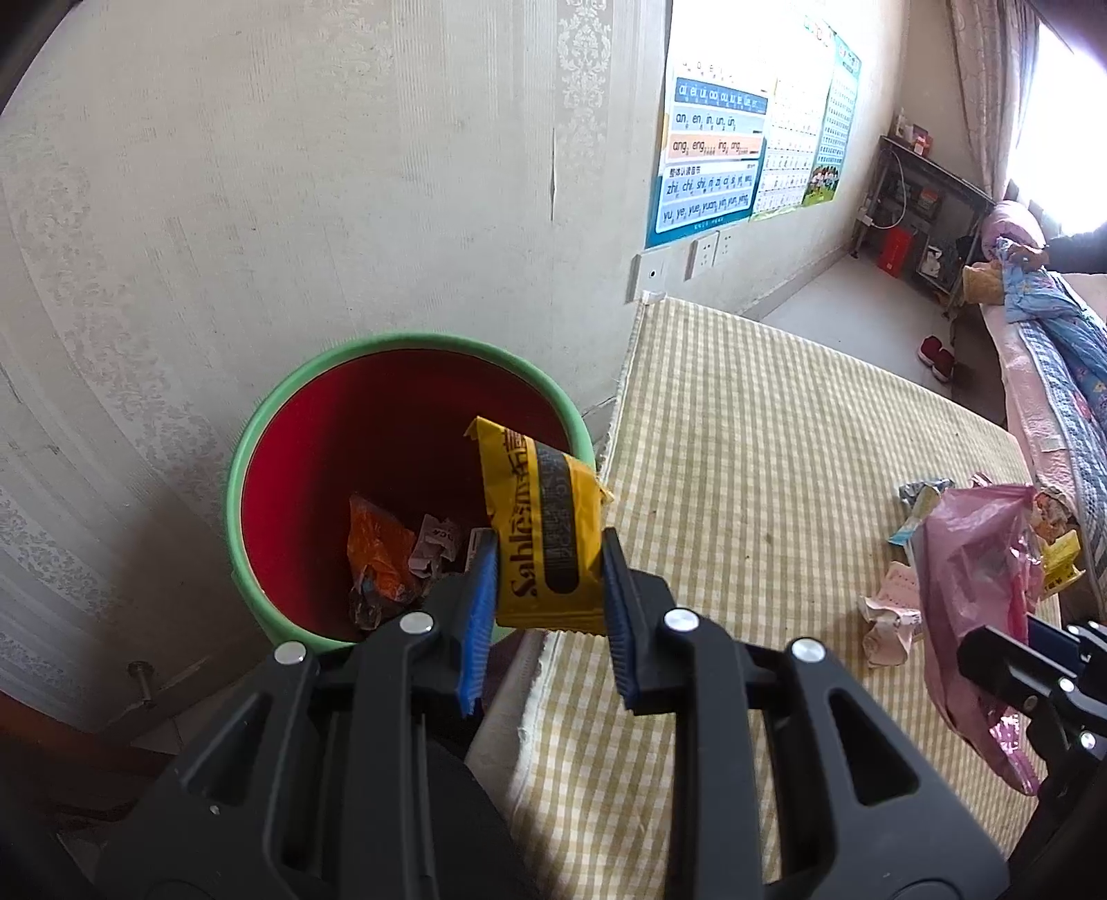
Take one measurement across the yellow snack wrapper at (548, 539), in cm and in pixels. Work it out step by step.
Physical size ≈ 5.5 cm
Endpoints: (532, 439), (563, 629)
Size in pixels = √((563 − 532)² + (629 − 439)²) = 193 px
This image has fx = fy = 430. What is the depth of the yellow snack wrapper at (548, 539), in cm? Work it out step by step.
Distance = focal length × physical size / size in pixels = 430 × 5.5 / 193 = 12.3 cm
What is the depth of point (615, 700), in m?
0.18
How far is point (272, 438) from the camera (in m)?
0.27
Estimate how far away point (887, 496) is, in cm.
25.7
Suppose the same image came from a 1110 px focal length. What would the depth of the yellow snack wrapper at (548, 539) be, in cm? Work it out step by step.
Distance = focal length × physical size / size in pixels = 1110 × 5.5 / 193 = 31.6 cm
